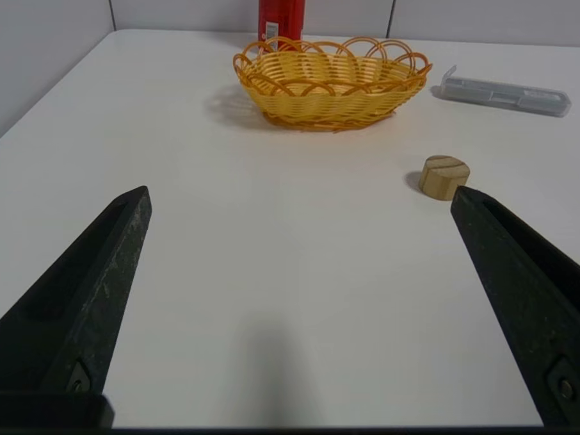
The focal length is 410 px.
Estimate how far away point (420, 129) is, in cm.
38.7
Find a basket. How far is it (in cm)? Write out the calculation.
Pixel: (371, 86)
Endpoints: (240, 83), (424, 84)
Size in the image = √((424 - 240)² + (84 - 83)²) = 184 px
Real size ≈ 16.3 cm
Depth = focal length × real size / size in the image = 410 × 16.3 / 184 = 36.3 cm
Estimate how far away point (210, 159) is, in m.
0.340
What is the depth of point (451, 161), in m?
0.306
